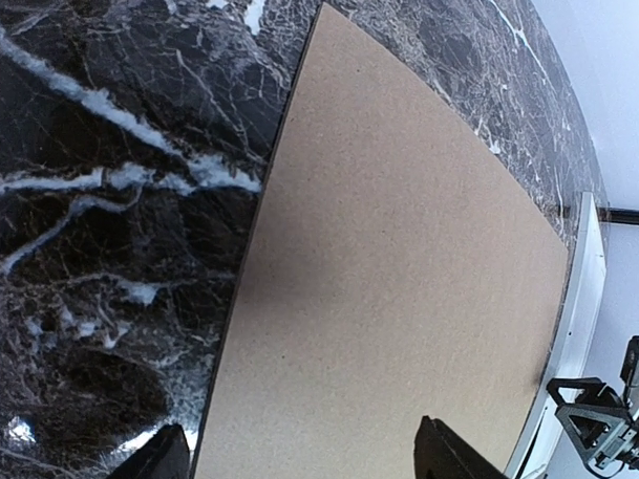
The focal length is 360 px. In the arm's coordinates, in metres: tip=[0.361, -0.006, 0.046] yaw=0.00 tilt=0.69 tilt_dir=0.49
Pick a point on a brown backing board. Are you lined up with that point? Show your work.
Brown backing board: at (398, 299)
Going straight down, the gripper lands at: (249, 400)
Error right in the image ≈ 0.075 m
Error up in the image ≈ 0.025 m
Image right, in the arm's axes = (cos(yaw), sin(yaw)) = (cos(0.00), sin(0.00)) = (1.000, 0.000)
Image up, in the arm's axes = (-sin(yaw), cos(yaw)) = (0.000, 1.000)
Move = error right × image right + error up × image up = 0.075 × (1.000, 0.000) + 0.025 × (0.000, 1.000) = (0.075, 0.025) m
Target = tip + move = (0.361, -0.006) + (0.075, 0.025) = (0.436, 0.019) m
Length of the move = √(0.075² + 0.025²) = 0.079 m
Lined up (within 0.02 m)? 0.079 ≥ 0.02, so no
